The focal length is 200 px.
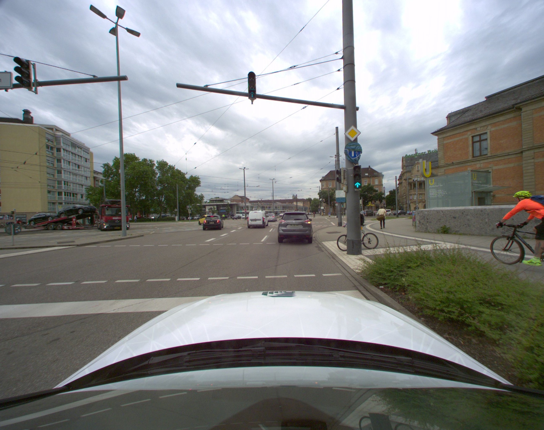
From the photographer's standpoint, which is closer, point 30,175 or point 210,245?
point 210,245

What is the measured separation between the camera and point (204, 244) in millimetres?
10686

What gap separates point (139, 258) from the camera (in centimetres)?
732

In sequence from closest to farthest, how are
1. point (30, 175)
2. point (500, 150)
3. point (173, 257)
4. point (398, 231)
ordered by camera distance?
point (173, 257), point (398, 231), point (500, 150), point (30, 175)

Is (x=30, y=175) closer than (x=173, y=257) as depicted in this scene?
No

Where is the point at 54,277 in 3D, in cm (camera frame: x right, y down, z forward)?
(-558, 157, 512)

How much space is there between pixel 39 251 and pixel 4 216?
60.9 meters

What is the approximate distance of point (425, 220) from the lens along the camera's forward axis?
12092mm

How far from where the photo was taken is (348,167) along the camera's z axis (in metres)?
7.42

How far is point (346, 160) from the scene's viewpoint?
742cm

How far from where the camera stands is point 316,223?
27.3 meters

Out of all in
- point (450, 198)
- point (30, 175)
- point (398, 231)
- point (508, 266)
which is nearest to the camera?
point (508, 266)

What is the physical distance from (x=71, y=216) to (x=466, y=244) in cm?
4058

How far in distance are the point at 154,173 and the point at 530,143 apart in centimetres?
7585

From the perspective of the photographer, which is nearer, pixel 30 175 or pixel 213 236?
pixel 213 236

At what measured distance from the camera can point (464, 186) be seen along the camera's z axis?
1644cm

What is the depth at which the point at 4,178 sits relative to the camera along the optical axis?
4460 centimetres

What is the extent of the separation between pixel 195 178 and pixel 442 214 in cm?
7956

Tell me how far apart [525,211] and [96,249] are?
48.0 feet

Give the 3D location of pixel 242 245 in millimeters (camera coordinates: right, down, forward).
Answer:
(-1670, 1566, 10052)

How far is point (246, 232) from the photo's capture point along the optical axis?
17051 millimetres

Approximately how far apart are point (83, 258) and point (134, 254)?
1.54 metres

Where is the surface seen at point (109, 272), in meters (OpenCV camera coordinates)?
(-4.51, 1.56, 5.53)
